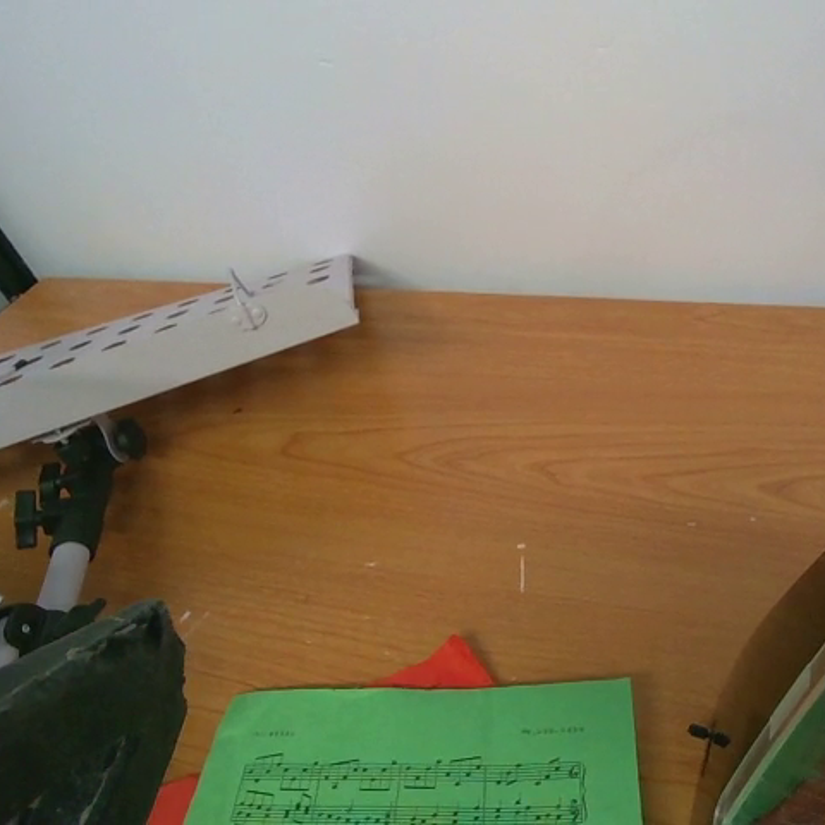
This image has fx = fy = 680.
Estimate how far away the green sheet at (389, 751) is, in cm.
33.6
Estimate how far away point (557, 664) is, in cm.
34.8
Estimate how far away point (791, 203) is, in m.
0.49
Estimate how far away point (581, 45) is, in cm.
45.1
